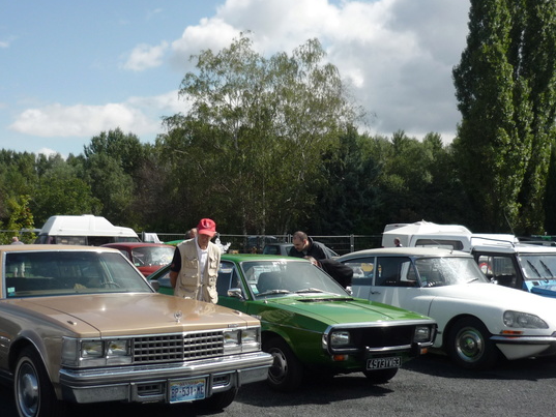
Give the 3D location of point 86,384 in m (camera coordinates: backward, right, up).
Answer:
(-5.18, -1.43, -1.32)

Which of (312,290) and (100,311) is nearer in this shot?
(100,311)

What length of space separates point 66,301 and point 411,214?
41210 millimetres

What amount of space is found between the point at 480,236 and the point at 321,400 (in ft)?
33.4

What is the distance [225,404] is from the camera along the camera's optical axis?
659cm

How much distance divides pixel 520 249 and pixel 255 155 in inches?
1111

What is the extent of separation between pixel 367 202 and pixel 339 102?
6.38m

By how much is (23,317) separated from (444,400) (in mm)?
4348

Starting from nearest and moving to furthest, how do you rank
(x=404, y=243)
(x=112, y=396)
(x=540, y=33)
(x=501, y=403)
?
(x=112, y=396), (x=501, y=403), (x=404, y=243), (x=540, y=33)

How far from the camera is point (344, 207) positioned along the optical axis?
42.7 meters

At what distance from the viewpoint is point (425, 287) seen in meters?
9.88

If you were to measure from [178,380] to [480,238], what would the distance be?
11.3 metres

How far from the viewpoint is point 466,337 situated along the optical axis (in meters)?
9.31

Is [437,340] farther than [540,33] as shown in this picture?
No

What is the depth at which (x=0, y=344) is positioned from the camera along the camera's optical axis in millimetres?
6067

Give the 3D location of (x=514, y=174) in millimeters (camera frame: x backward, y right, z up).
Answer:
(-39164, 12974, 1876)

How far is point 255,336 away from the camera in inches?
250

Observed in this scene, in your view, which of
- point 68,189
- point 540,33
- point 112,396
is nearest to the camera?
point 112,396

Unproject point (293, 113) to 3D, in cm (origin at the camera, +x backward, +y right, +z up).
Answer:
(-4012, 88, 544)

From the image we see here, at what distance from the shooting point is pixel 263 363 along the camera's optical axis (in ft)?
20.4

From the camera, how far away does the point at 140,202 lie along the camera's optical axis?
199 ft

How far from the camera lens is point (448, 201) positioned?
1869 inches

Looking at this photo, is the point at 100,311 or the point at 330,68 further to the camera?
the point at 330,68
